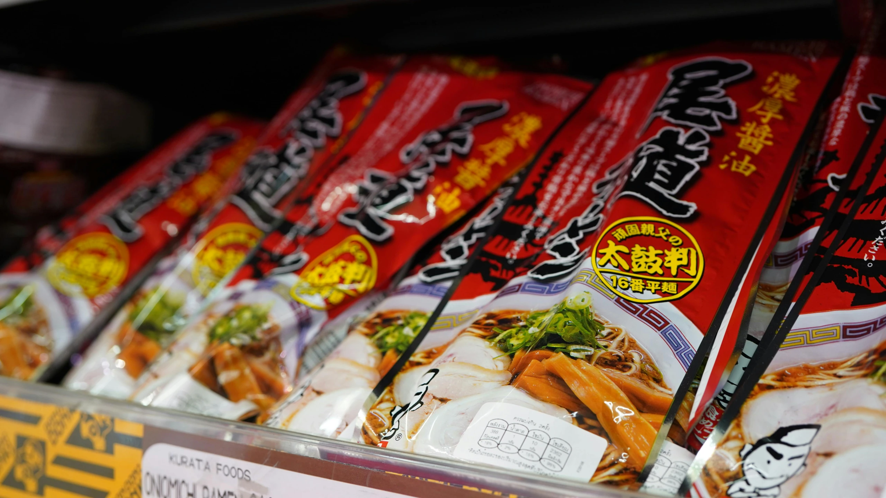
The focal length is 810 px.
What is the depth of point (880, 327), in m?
0.287
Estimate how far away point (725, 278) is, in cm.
31.9
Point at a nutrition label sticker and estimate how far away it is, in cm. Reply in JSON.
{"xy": [531, 443], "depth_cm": 28.3}
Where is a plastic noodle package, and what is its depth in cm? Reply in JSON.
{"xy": [610, 270], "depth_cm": 32.3}
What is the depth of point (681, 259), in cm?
32.3
